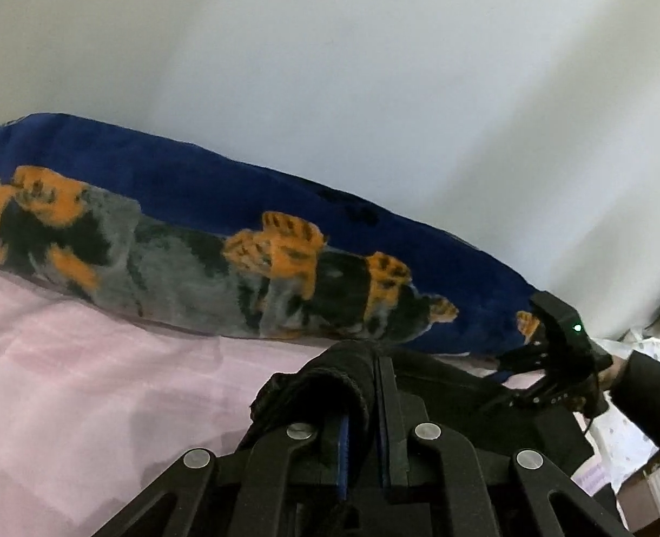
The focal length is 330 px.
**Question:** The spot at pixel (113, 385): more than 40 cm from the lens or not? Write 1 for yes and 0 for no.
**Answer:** 0

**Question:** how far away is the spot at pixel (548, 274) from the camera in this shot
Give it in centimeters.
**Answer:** 56.4 cm

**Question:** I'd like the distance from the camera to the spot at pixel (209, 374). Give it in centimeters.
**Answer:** 22.5 cm

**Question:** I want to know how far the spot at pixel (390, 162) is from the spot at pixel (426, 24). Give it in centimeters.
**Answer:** 16.0 cm

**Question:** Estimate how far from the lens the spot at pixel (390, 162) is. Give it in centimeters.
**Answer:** 35.6 cm

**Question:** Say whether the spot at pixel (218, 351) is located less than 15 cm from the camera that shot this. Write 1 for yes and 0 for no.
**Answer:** 0

